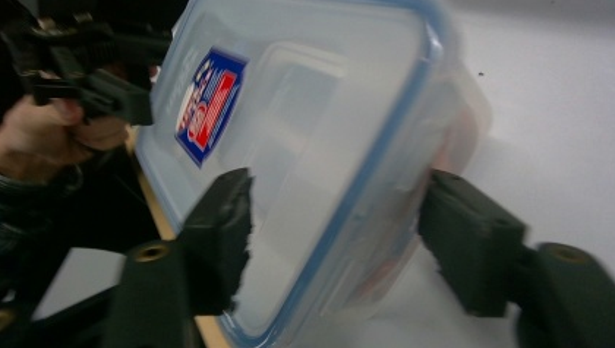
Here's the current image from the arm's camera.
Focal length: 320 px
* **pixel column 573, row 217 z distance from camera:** 11.7 centimeters
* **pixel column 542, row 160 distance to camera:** 13.0 centimeters
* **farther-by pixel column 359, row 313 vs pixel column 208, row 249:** 8.3 centimeters
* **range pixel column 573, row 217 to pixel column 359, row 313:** 9.6 centimeters
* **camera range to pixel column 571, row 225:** 11.6 centimeters
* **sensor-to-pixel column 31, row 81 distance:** 19.5 centimeters
